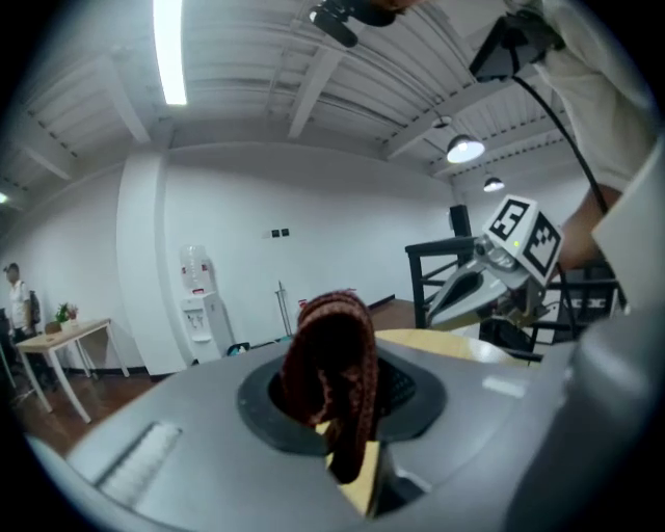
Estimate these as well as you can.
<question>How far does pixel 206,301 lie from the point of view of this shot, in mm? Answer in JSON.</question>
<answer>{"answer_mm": 1075}</answer>
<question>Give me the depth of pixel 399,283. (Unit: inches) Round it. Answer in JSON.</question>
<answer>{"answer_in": 99}</answer>
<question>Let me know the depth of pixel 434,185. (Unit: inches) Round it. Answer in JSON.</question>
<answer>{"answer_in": 127}</answer>
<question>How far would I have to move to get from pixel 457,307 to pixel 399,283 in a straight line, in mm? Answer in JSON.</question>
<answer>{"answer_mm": 2556}</answer>
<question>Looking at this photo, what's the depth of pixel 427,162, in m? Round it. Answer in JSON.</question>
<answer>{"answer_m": 3.05}</answer>
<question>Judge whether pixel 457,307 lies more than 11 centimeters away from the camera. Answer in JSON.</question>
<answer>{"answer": true}</answer>
